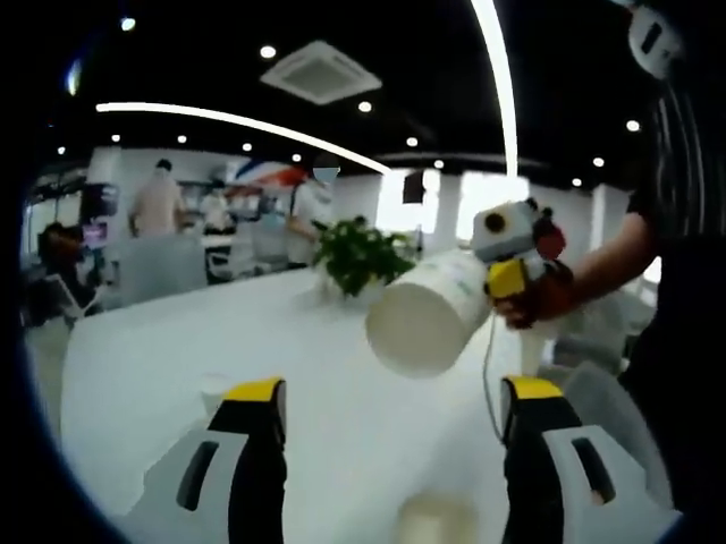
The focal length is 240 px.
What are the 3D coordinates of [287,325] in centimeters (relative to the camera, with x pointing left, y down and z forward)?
(29.6, 13.7, 65.4)

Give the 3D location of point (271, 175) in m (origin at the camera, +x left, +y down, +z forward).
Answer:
(2.701, -2.396, 4.732)

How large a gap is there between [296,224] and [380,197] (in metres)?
4.653

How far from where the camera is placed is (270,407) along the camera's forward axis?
0.261 feet

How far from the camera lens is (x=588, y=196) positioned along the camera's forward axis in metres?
3.701

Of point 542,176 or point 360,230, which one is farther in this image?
point 542,176

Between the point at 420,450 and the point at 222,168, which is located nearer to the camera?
the point at 420,450

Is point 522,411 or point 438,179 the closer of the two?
point 522,411

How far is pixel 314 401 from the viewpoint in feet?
1.237

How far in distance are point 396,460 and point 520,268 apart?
0.983ft

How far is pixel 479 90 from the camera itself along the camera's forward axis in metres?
2.132

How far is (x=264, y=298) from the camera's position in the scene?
839 mm

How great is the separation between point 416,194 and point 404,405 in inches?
82.41

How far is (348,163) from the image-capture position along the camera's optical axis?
239.32 inches

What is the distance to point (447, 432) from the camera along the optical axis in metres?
0.331

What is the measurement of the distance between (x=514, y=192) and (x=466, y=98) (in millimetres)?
2789

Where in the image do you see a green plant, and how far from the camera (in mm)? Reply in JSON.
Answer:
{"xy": [361, 255], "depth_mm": 759}

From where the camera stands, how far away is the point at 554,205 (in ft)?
13.584
